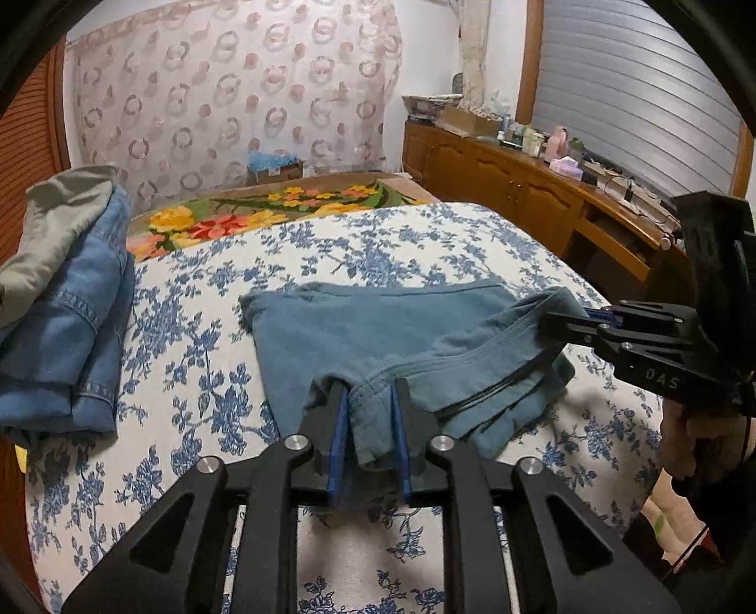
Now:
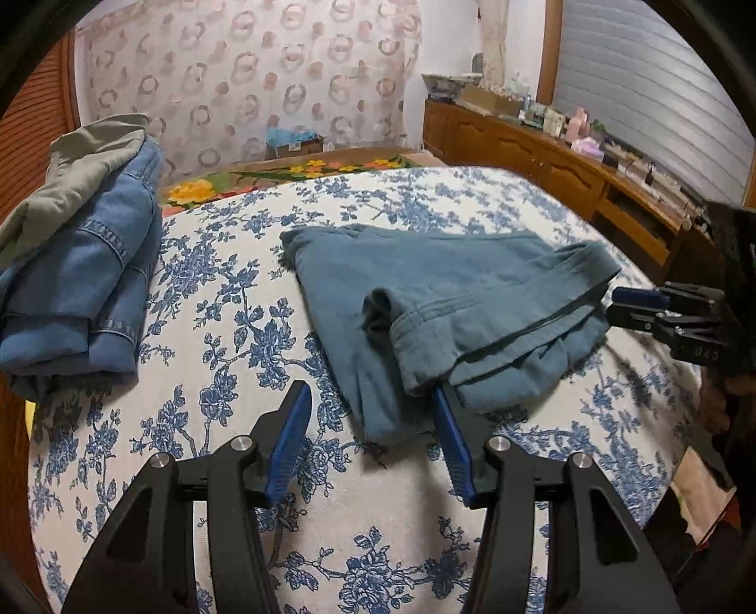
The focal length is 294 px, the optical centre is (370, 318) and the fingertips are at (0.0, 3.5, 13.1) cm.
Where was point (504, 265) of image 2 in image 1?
[459, 324]
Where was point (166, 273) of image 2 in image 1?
[138, 329]
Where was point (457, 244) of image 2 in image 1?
[413, 301]
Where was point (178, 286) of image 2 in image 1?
[149, 345]
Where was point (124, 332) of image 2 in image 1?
[101, 395]
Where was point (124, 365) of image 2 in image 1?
[103, 425]
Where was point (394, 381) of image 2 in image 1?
[345, 452]
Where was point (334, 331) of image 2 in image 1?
[285, 405]
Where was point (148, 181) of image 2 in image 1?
[115, 241]
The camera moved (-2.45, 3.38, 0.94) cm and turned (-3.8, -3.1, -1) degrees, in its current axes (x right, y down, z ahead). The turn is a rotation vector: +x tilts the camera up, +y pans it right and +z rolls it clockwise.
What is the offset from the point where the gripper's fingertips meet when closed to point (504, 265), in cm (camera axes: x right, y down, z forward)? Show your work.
Match in image 1: (459, 324)
Lens distortion: too large to triangulate
Estimated depth ≈ 22.7 cm
Right of the camera ≈ 11.3 cm
Down from the camera ≈ -4.5 cm
Offset = (right, down, depth) - fingertips = (11.3, -4.5, 22.7) - (0.0, 3.5, 13.1) = (11.3, -8.0, 9.6) cm
Between the fingers? no
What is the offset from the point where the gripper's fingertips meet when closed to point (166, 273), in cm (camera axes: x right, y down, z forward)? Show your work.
Match in image 1: (138, 329)
Lens distortion: too large to triangulate
Estimated depth ≈ 22.7 cm
Right of the camera ≈ -19.4 cm
Down from the camera ≈ -4.3 cm
Offset = (right, down, depth) - fingertips = (-19.4, -4.3, 22.7) - (0.0, 3.5, 13.1) = (-19.4, -7.8, 9.6) cm
Between the fingers? no
